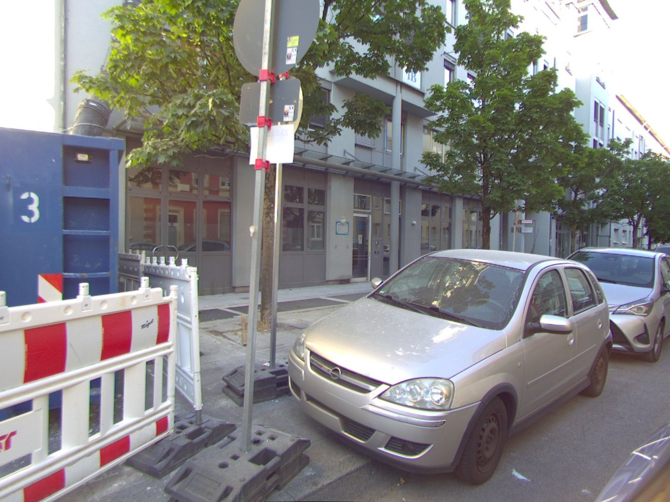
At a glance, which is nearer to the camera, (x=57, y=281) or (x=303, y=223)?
(x=57, y=281)

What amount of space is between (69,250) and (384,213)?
42.0ft

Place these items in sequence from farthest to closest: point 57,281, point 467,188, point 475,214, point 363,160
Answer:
point 475,214 > point 363,160 > point 467,188 > point 57,281

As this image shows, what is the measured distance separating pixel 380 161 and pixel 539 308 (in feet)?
35.2

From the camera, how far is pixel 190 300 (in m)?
9.09

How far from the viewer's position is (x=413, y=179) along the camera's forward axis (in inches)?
561

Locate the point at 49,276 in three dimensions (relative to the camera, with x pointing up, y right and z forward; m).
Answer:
(-0.17, -2.00, 2.80)

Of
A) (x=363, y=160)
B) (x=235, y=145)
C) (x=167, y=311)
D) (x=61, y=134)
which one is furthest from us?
(x=363, y=160)

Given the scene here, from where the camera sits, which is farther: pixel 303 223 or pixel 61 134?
pixel 303 223

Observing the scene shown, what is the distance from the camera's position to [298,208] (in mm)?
14223

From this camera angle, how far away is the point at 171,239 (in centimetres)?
952

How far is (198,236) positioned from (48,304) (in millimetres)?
7333

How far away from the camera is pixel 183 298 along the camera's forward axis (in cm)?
934

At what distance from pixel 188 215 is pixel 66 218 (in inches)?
704

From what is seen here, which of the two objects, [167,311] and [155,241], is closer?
[167,311]

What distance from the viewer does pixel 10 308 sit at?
2720 mm

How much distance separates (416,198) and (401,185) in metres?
0.89

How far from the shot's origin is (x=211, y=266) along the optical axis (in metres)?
10.3

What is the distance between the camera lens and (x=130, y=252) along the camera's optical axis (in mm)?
7155

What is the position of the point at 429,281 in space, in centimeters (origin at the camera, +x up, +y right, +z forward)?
(-27, 86, 385)

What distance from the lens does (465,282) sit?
398 centimetres

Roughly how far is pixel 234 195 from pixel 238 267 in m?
1.80

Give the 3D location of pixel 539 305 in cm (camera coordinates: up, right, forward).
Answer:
(-56, 219, 459)
